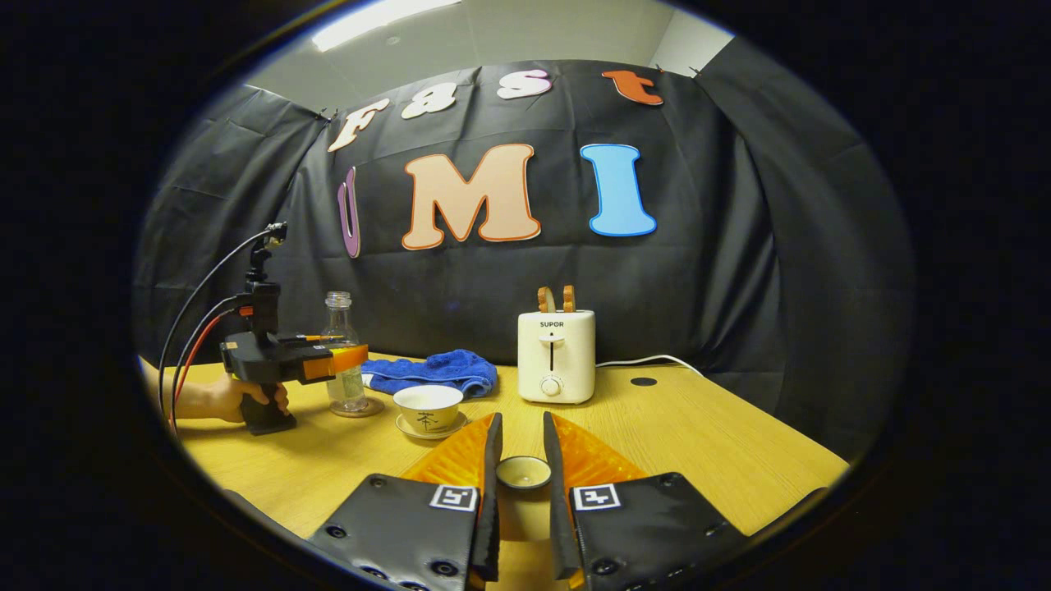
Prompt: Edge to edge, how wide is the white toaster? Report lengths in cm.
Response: 12.7

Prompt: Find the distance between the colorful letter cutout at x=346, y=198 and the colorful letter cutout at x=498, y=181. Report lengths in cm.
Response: 53.0

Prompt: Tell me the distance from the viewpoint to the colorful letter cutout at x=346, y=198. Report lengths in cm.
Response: 65.2

